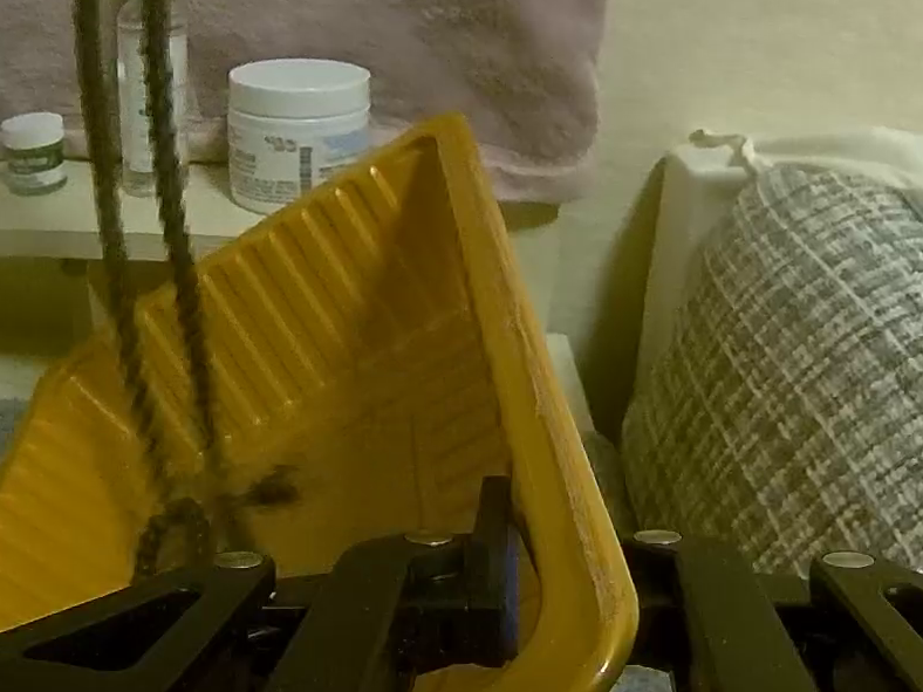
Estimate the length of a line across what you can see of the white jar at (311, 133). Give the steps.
Physical size ≈ 6.3 cm
Opposite edges: (227, 138), (373, 131)
Size in the image = √((373 − 227)² + (138 − 131)²) = 146 px
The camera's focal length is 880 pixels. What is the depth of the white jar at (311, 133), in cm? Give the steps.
Distance = focal length × physical size / size in the image = 880 × 6.3 / 146 = 38.0 cm
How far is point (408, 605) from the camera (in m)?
0.085
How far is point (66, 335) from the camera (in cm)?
43.5
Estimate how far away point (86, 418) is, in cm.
31.2
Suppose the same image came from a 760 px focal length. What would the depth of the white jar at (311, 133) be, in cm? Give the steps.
Distance = focal length × physical size / size in the image = 760 × 6.3 / 146 = 32.8 cm
